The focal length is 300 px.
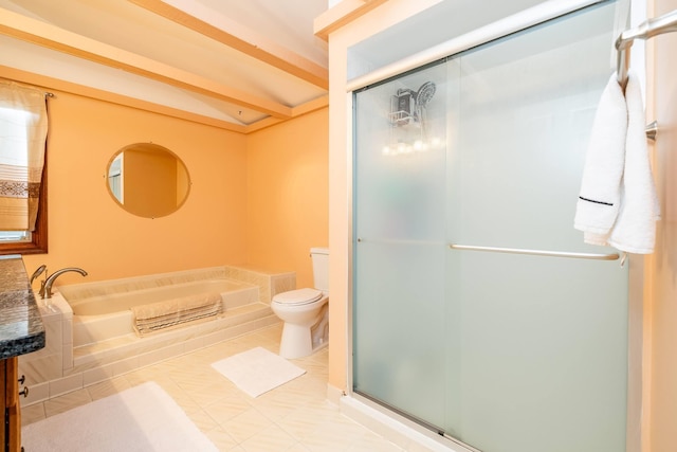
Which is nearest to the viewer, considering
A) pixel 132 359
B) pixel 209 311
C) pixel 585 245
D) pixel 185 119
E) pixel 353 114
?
pixel 585 245

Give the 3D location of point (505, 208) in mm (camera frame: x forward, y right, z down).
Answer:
(1319, 725, -78)

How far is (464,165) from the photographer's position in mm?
1421

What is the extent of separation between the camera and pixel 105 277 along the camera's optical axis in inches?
118

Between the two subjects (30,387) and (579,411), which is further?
(30,387)

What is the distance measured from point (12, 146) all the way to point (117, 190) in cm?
79

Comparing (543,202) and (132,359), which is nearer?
(543,202)

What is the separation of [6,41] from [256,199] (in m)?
2.49

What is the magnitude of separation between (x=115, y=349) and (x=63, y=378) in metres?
0.31

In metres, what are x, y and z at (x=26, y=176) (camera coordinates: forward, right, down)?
(2.57, -2.64, -0.42)

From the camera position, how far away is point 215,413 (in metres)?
1.81

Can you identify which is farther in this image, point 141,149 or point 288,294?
point 141,149

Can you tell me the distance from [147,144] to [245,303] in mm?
2008

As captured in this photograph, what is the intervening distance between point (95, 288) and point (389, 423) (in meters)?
2.92

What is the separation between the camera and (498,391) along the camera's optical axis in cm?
135

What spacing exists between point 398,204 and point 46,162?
3.12 meters

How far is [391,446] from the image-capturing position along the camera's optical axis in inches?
61.8

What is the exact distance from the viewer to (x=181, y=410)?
183 centimetres

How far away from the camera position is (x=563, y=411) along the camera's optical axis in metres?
1.21

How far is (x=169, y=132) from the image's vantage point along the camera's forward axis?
3398 mm

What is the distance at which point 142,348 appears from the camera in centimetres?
237

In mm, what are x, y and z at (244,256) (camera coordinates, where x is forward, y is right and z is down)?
(4098, -1266, 415)

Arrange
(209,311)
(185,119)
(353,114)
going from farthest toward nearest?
(185,119), (209,311), (353,114)
